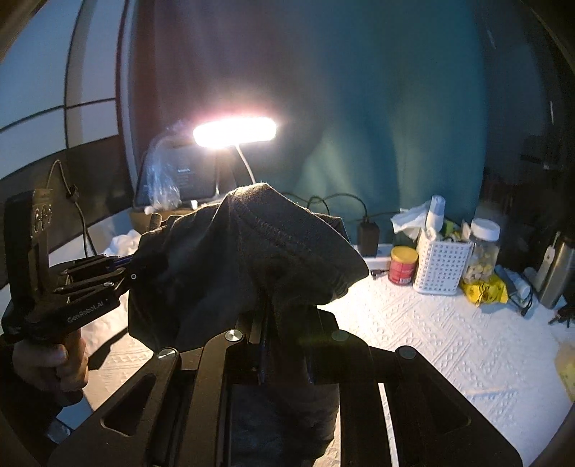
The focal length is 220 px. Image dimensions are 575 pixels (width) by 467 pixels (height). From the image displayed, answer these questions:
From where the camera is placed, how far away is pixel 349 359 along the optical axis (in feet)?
0.211

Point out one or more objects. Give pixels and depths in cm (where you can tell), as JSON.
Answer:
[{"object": "white perforated basket", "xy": [440, 269], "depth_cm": 33.1}, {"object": "yellow packet", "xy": [485, 291]}, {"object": "clear jar", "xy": [481, 251]}, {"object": "red can", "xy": [402, 266], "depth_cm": 38.0}, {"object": "white textured tabletop", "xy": [449, 330], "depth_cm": 26.7}]

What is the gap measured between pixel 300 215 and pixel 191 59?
2.107 feet

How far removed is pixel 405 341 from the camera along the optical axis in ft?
0.907

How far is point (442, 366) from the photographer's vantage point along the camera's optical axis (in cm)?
21.5

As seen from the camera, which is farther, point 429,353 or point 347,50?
point 347,50

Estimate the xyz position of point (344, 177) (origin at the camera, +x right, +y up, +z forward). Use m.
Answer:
(0.120, 0.116, 0.434)

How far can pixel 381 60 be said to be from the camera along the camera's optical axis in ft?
0.854

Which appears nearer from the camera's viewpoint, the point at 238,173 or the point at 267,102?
the point at 267,102

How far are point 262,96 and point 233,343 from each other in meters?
0.482

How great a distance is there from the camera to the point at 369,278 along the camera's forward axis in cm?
43.3

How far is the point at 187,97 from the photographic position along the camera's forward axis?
0.501 meters

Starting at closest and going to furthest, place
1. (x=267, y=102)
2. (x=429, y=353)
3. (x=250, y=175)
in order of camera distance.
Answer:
(x=429, y=353) → (x=267, y=102) → (x=250, y=175)

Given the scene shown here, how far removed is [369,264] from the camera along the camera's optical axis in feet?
1.458

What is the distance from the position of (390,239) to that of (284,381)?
44.3cm

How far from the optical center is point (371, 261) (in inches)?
17.44

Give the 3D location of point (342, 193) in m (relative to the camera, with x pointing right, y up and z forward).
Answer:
(0.120, 0.087, 0.452)

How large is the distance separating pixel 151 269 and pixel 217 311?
83 millimetres
